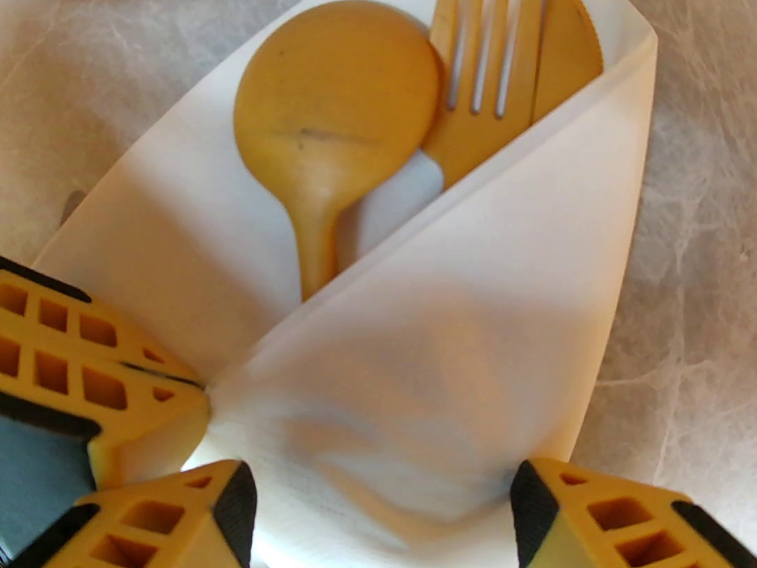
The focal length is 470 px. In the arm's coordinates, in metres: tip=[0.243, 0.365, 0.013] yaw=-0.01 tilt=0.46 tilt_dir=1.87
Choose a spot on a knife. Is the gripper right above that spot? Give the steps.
Knife: at (566, 46)
Where the gripper would land: (385, 466)
Error right in the picture: about 0.037 m
Error up in the picture: about 0.088 m
Picture right, in the arm's axes = (cos(yaw), sin(yaw)) = (cos(-0.01), sin(-0.01)) = (1.000, -0.010)
Picture up, in the arm's axes = (-sin(yaw), cos(yaw)) = (0.010, 1.000)
Move = error right * picture right + error up * picture up = 0.037 * (1.000, -0.010) + 0.088 * (0.010, 1.000) = (0.038, 0.088) m
Target = tip + move = (0.243, 0.365) + (0.038, 0.088) = (0.281, 0.453) m
Length of the move = sqrt(0.038^2 + 0.088^2) = 0.096 m
Lined up (within 0.02 m)? 0.096 >= 0.02, so no
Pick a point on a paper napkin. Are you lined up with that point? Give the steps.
Paper napkin: at (479, 289)
Where the gripper would land: (385, 466)
Error right in the picture: about 0.019 m
Error up in the picture: about 0.040 m
Picture right, in the arm's axes = (cos(yaw), sin(yaw)) = (cos(-0.01), sin(-0.01)) = (1.000, -0.010)
Picture up, in the arm's axes = (-sin(yaw), cos(yaw)) = (0.010, 1.000)
Move = error right * picture right + error up * picture up = 0.019 * (1.000, -0.010) + 0.040 * (0.010, 1.000) = (0.019, 0.040) m
Target = tip + move = (0.243, 0.365) + (0.019, 0.040) = (0.262, 0.405) m
Length of the move = sqrt(0.019^2 + 0.040^2) = 0.044 m
Lined up (within 0.02 m)? 0.044 >= 0.02, so no
